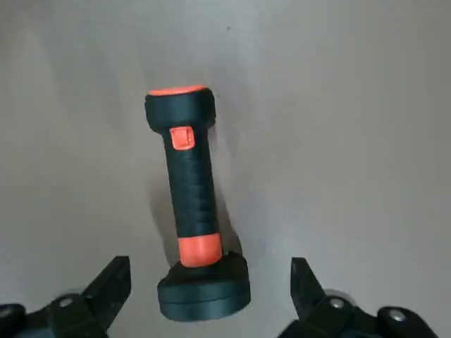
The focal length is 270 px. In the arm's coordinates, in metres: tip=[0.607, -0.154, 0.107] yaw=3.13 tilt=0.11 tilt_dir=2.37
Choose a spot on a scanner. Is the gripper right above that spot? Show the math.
Scanner: at (194, 210)
Where the gripper would land: (211, 231)
Offset right in the image ≈ -0.012 m
Offset up in the image ≈ 0.016 m
Image right, in the arm's axes = (cos(yaw), sin(yaw)) = (cos(3.13), sin(3.13)) = (-1.000, 0.012)
Image up, in the arm's axes = (-sin(yaw), cos(yaw)) = (-0.012, -1.000)
Move = offset right · image right + offset up · image up = -0.012 · (-1.000, 0.012) + 0.016 · (-0.012, -1.000) = (0.012, -0.016) m
New position = tip + move = (0.607, -0.154) + (0.012, -0.016) = (0.619, -0.170) m
Length of the move = √(0.012² + (-0.016)²) = 0.02000 m
Lined up (within 0.02 m)? 0.02000 ≥ 0.02, so no
